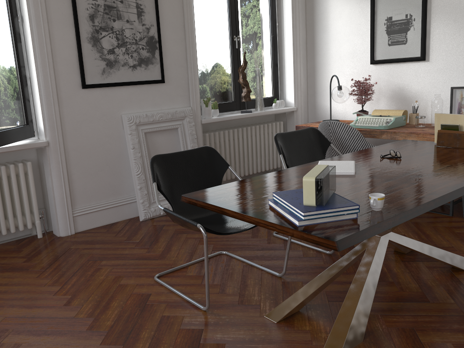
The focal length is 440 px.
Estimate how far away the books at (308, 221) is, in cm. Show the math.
Endpoints: (269, 204), (357, 215)
Actual size ≈ 39.4 cm
Size in pixels = sqrt((357 - 269)^2 + (215 - 204)^2) = 89 px
Depth = focal length * actual size / size in pixels = 440 * 39.4 / 89 = 194.8 cm
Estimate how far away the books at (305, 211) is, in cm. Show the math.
Endpoints: (273, 197), (359, 209)
Actual size ≈ 38.3 cm
Size in pixels = sqrt((359 - 273)^2 + (209 - 197)^2) = 87 px
Depth = focal length * actual size / size in pixels = 440 * 38.3 / 87 = 193.7 cm
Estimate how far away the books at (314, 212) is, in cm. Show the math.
Endpoints: (275, 206), (359, 206)
Actual size ≈ 37.1 cm
Size in pixels = 359 - 275 = 84 px
Depth = focal length * actual size / size in pixels = 440 * 37.1 / 84 = 194.3 cm
